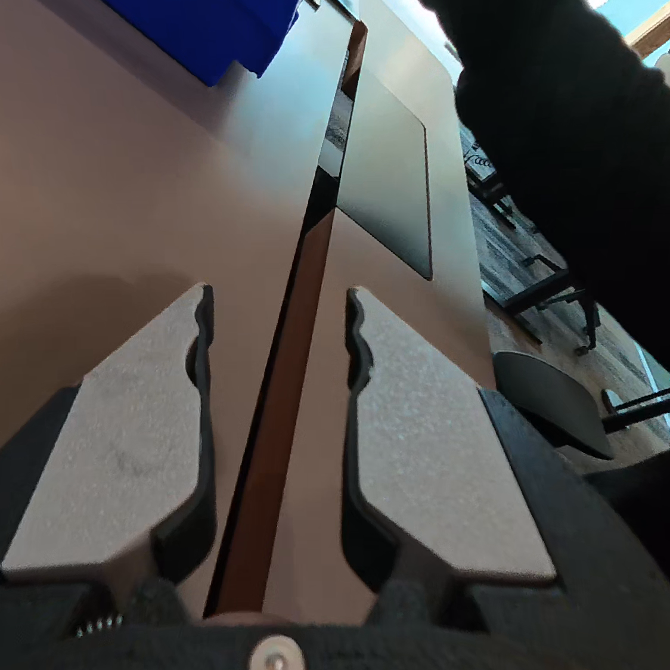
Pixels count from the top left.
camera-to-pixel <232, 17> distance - 9.8 inches
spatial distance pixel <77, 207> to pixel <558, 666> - 7.7 inches
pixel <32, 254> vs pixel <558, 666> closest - pixel <558, 666>
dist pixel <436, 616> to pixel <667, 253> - 14.7 inches
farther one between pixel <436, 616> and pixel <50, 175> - pixel <50, 175>
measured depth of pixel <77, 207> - 7.0 inches
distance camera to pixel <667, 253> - 14.3 inches
